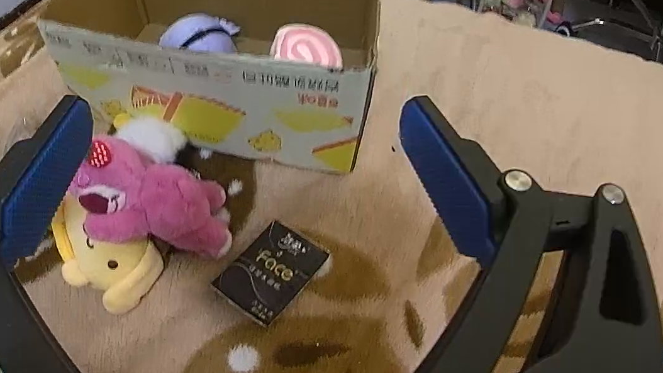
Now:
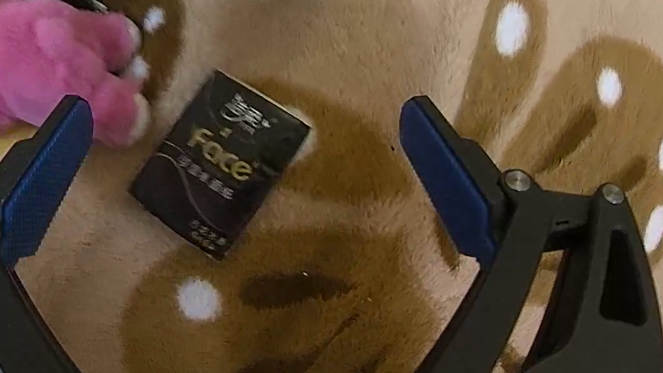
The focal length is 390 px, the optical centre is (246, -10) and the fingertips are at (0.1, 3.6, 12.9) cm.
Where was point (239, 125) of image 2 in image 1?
[287, 250]
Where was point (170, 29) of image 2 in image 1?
[245, 194]
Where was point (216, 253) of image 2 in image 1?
[265, 321]
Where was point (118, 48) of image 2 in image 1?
[214, 201]
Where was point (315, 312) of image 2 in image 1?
[322, 367]
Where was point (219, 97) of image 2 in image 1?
[276, 234]
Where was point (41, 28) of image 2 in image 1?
[183, 184]
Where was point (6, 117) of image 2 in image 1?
[146, 231]
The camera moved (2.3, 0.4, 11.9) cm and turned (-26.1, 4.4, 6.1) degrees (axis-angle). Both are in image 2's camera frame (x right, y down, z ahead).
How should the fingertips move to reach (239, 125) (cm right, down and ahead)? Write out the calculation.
In image 1: (287, 250)
Lens distortion: too large to triangulate
Estimated depth ≈ 14.0 cm
Right of the camera ≈ -0.3 cm
Down from the camera ≈ 5.1 cm
From the fingertips = (right, down, depth) - fingertips = (-0.3, 5.1, 14.0) - (0.1, 3.6, 12.9) = (-0.4, 1.5, 1.1) cm
Is that point where the fingertips would close? maybe
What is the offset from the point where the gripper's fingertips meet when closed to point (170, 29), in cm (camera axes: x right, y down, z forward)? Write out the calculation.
In image 1: (245, 194)
Lens distortion: too large to triangulate
Estimated depth ≈ 18.0 cm
Right of the camera = (x - centre x) * depth / focal length = (170 - 246) * 18.0 / 390 = -3.5 cm
Down from the camera = (y - centre y) * depth / focal length = (29 - (-10)) * 18.0 / 390 = 1.8 cm
From the fingertips = (right, down, depth) - fingertips = (-3.5, 1.8, 18.0) - (0.1, 3.6, 12.9) = (-3.6, -1.8, 5.1) cm
Is that point where the fingertips would close? no
